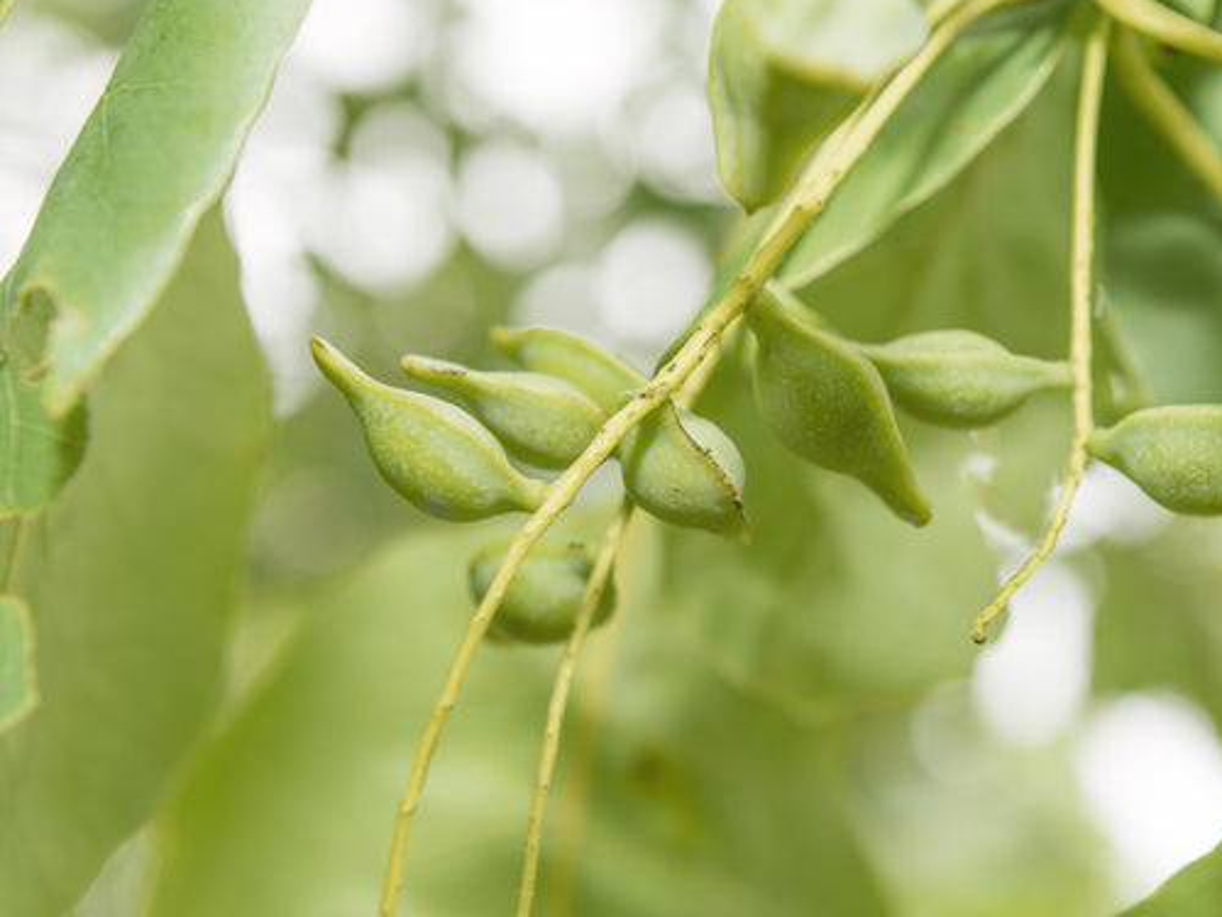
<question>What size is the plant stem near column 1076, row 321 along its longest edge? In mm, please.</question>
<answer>70 millimetres</answer>
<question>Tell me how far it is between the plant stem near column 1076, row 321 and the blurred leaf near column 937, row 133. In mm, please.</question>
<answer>42 millimetres</answer>
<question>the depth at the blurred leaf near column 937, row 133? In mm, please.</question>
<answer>279 millimetres</answer>
